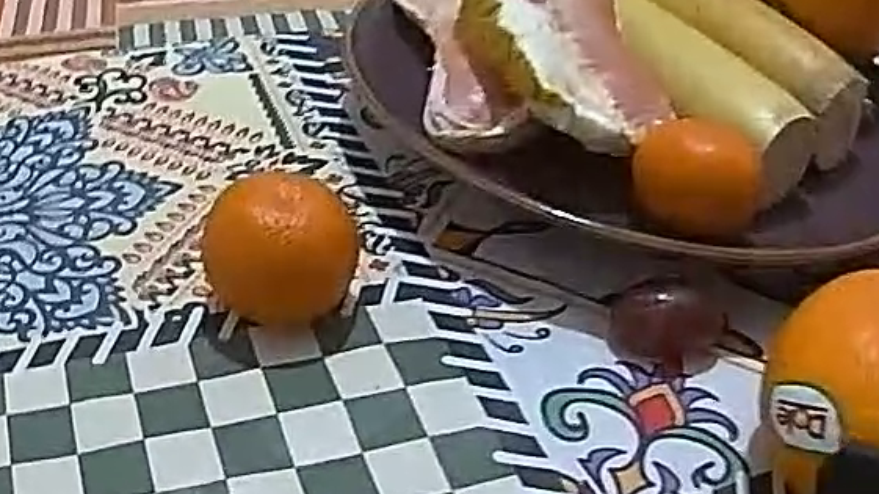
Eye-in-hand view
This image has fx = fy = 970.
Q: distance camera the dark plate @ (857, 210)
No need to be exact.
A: 26 cm
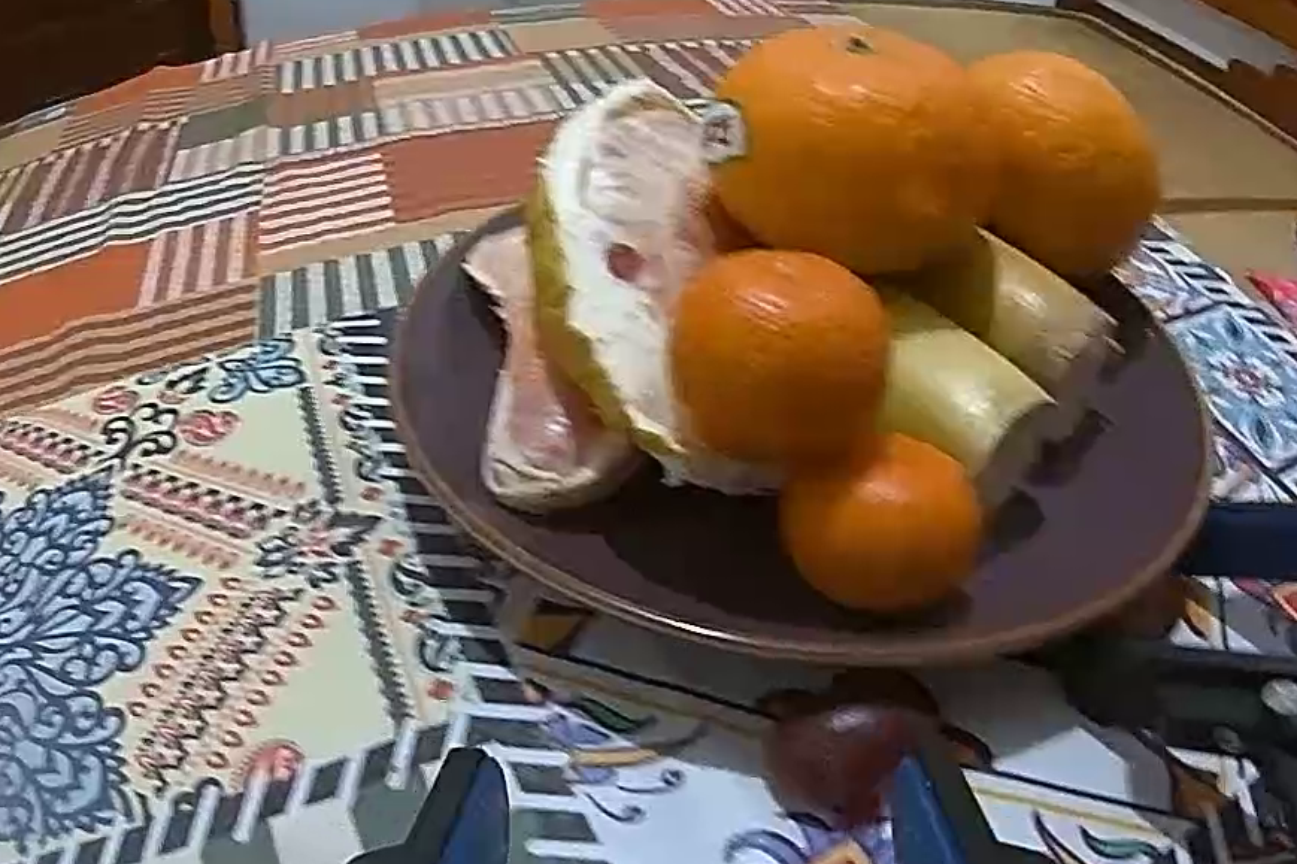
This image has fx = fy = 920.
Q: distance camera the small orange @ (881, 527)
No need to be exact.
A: 14 cm
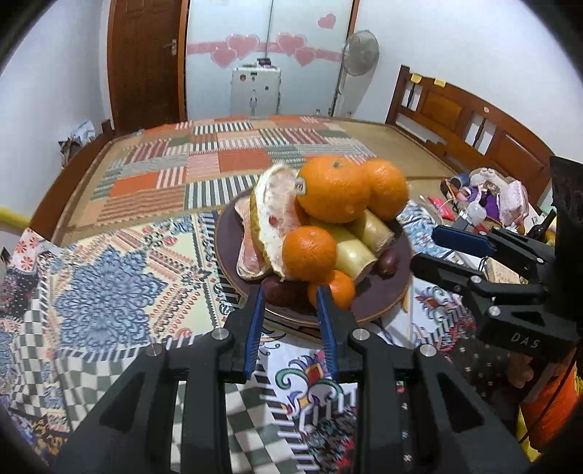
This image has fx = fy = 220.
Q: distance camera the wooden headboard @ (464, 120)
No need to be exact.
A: 88 cm
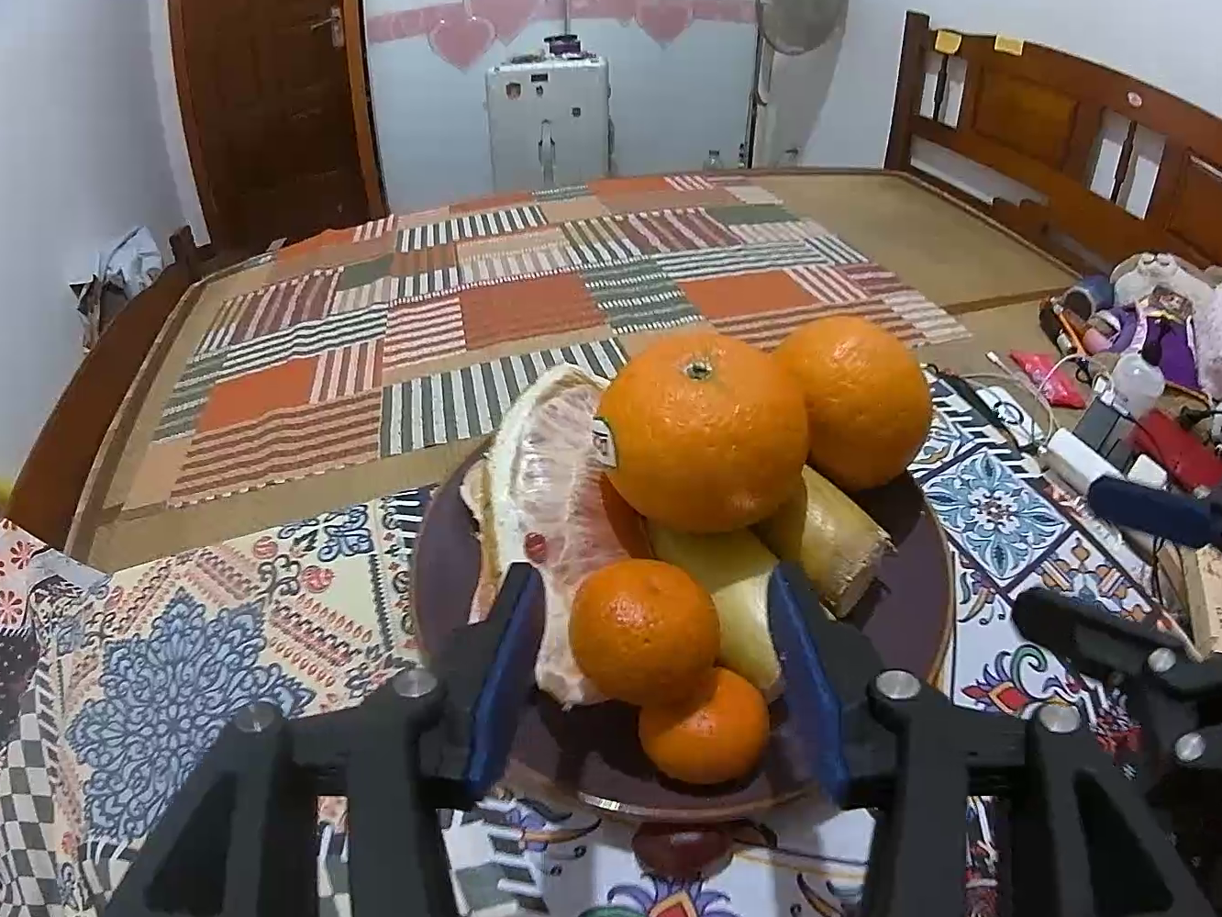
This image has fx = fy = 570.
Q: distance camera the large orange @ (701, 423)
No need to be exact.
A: 15 cm
